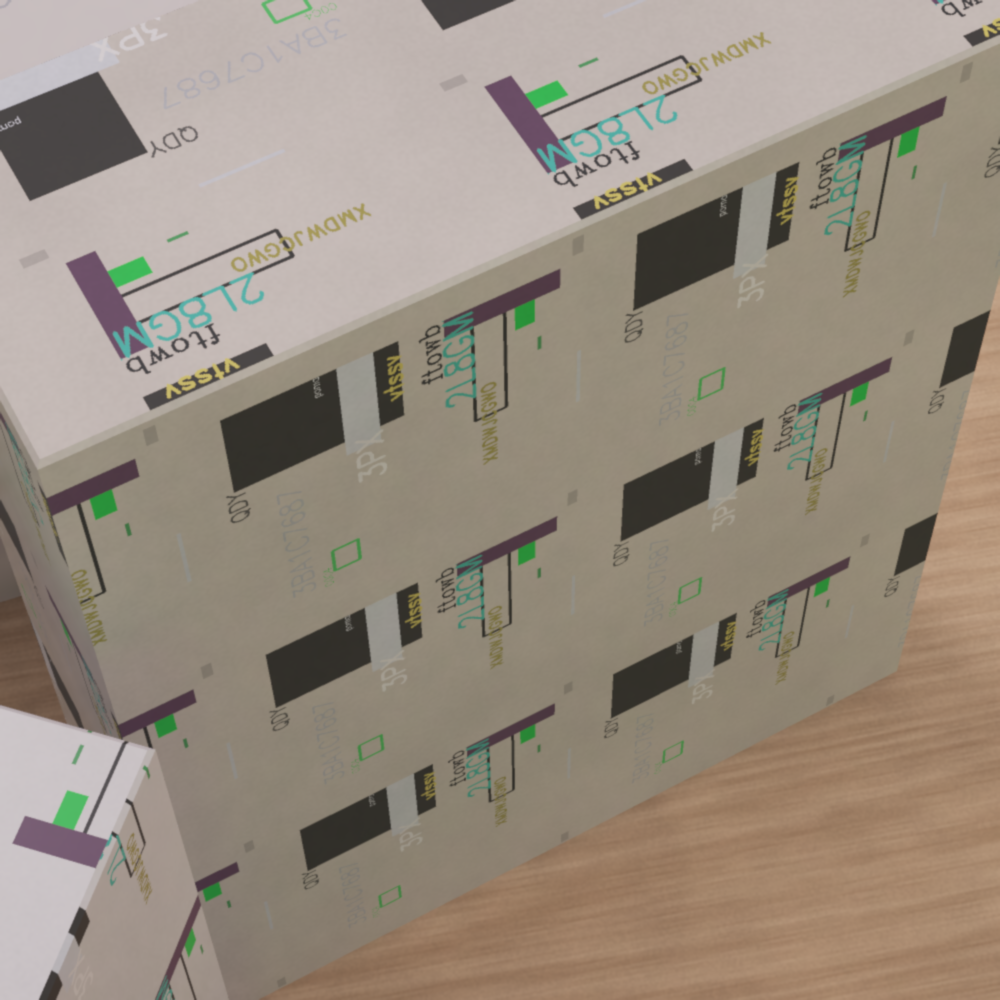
Input: How far from the camera would you say pixel (246, 875) is? Measure in meters. Tell me briefly.
Output: Close to 0.431 m.
Input: Tell me how far it is between pixel (345, 314) and pixel (246, 875). Measure in meters. Tell me briefly.
Output: It's about 0.145 m.
Input: Depth to pixel (920, 465), please. Measure in meters. Tell me briefly.
Output: Around 0.441 m.
Input: Is the distance from the camera to pixel (270, 988) smaller than the distance from the camera to pixel (827, 139)? Answer yes or no.
Output: No.
Input: Does pixel (345, 314) fall at a range of less than 0.1 m from the camera? Answer yes or no.
Output: No.
Input: How far from pixel (827, 139) is pixel (920, 465)? Measure in meters. Tell me briefly.
Output: approx 0.113 m
Input: Now find how far pixel (80, 970) is from pixel (270, 988). Measure in meters. Tell me briefly.
Output: About 0.150 m apart.
Input: How far does pixel (80, 970) lie from the point of view of this shot? Measure in meters. Tell me briefly.
Output: It's 0.330 m away.
